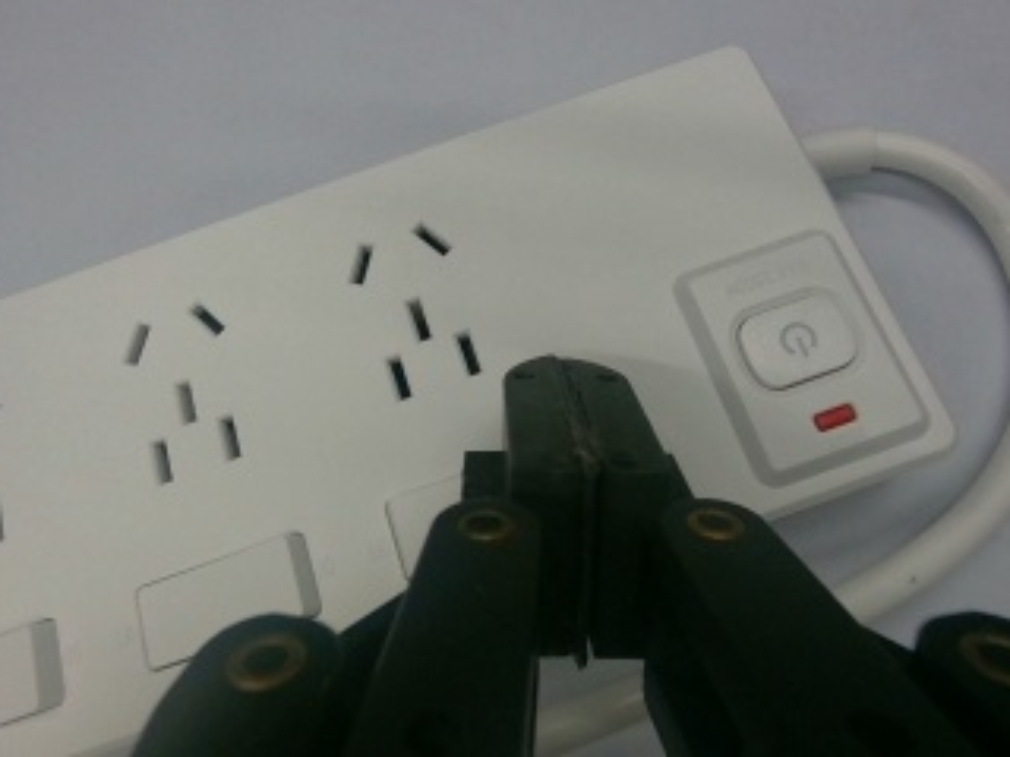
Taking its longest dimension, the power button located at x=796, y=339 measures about 0.018 meters.
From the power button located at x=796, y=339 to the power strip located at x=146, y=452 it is 0.112 meters.
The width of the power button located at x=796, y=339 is 0.012 meters.
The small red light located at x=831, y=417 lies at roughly 0.107 meters from the camera.
